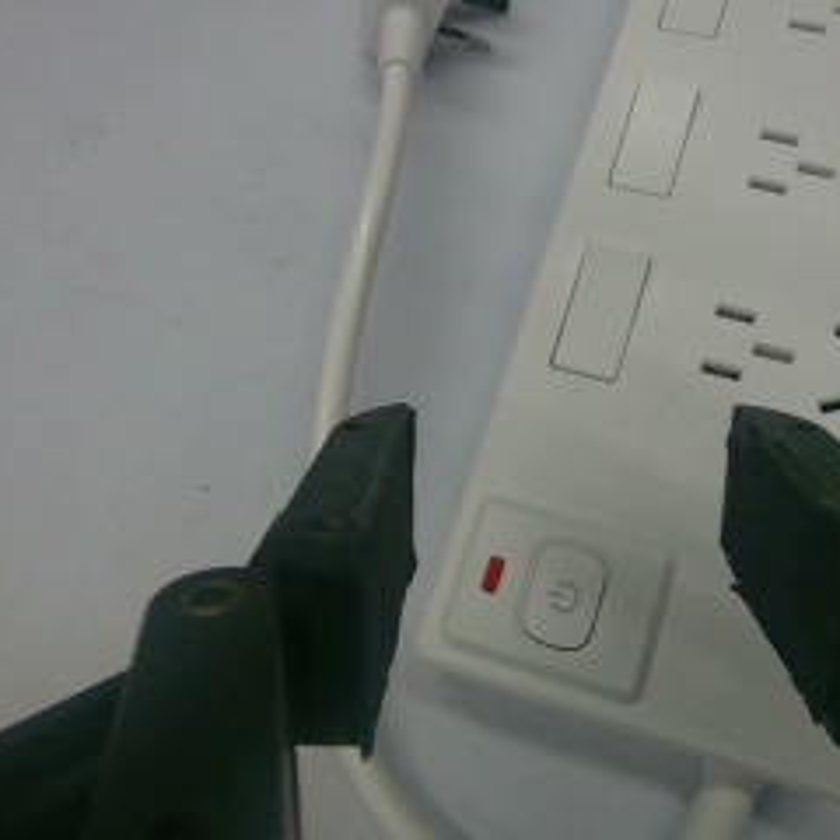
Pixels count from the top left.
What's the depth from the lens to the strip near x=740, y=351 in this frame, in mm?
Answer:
151 millimeters
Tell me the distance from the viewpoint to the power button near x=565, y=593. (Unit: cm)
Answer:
13.9 centimeters
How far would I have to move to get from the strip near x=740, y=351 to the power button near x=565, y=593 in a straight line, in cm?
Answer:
5.9 centimeters
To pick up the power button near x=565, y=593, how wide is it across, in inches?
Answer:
0.5 inches
